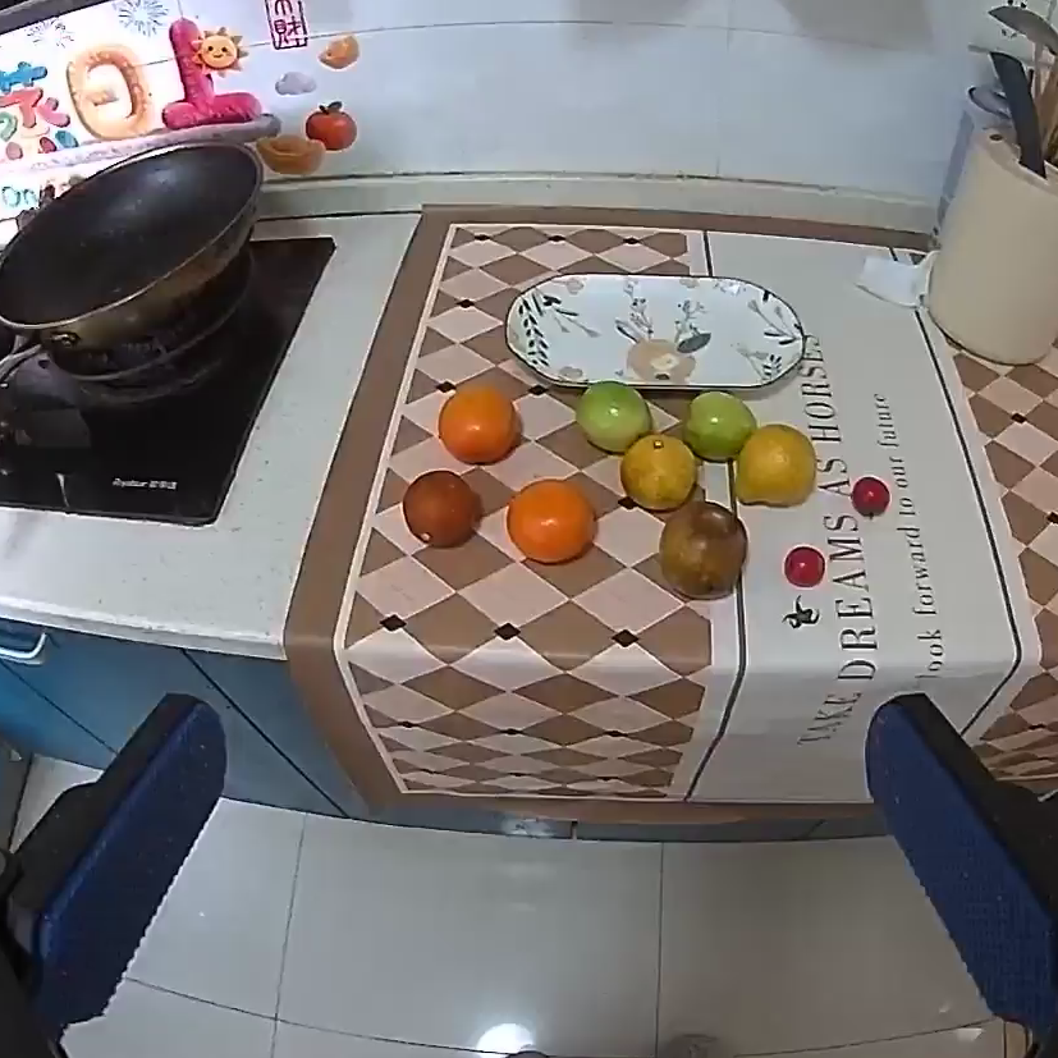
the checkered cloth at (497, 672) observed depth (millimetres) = 541
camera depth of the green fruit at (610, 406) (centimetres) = 61
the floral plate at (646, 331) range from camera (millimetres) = 728
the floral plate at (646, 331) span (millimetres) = 279
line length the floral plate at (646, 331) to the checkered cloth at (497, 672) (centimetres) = 36
